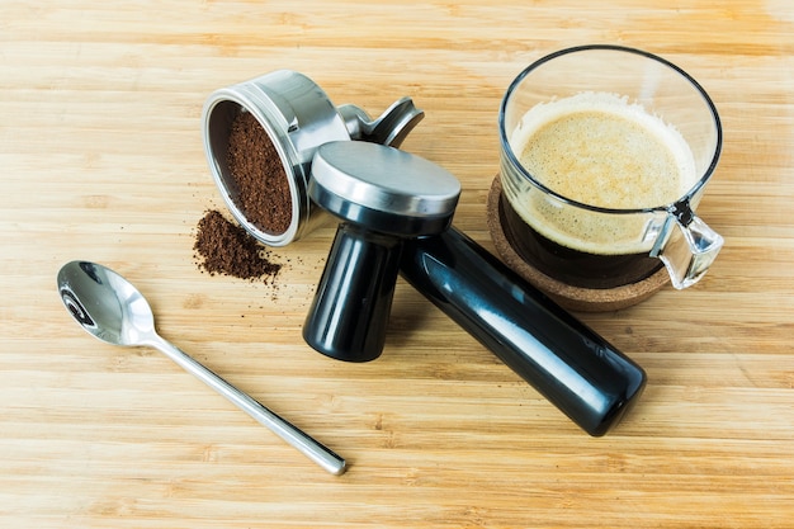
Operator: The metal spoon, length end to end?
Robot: 13.5 cm
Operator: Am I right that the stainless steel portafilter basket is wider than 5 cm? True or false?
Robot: True
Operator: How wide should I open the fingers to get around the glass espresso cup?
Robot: 8.5 cm
